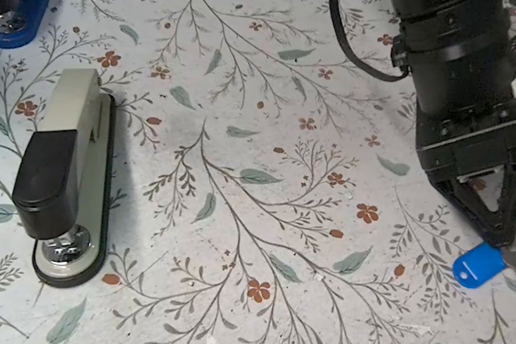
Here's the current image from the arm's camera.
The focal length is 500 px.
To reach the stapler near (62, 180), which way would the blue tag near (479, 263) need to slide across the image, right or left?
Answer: left
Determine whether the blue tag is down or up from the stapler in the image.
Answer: down
